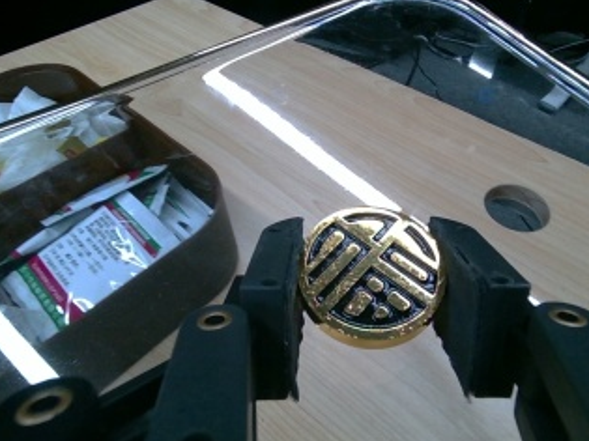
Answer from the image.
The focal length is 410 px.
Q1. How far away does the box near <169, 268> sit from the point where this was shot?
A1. about 0.223 m

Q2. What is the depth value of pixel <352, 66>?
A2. about 0.446 m

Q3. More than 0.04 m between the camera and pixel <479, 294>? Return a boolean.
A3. true

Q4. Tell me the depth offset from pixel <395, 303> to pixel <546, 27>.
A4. about 1.594 m

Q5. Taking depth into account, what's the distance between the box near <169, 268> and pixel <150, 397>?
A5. about 0.164 m

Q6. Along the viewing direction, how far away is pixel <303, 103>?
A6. about 0.404 m

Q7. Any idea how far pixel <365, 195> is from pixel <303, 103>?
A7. about 0.136 m

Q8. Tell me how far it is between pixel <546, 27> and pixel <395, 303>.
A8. about 2.113 m

